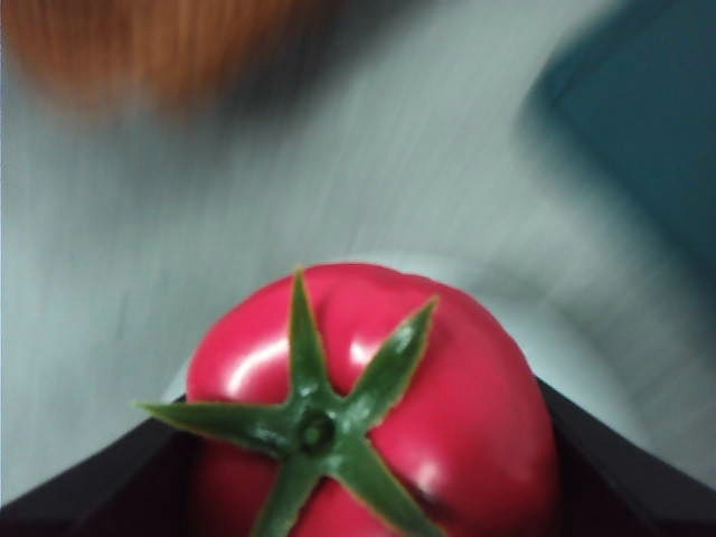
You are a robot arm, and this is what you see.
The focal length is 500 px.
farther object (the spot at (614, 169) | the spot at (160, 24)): spot at (614, 169)
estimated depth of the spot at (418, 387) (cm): 8.5
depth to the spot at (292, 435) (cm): 8.5
